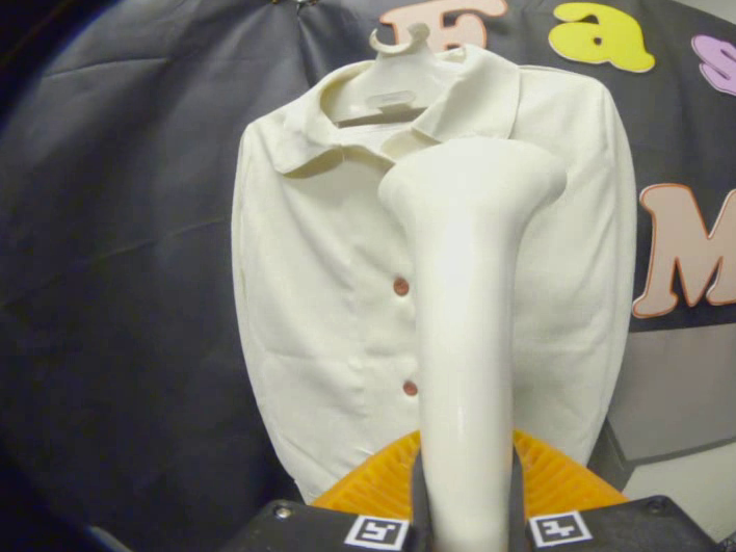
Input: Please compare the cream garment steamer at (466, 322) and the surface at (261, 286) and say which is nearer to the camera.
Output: cream garment steamer at (466, 322)
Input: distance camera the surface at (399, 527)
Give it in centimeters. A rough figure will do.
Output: 6
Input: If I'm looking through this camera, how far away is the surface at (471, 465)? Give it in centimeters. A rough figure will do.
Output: 9
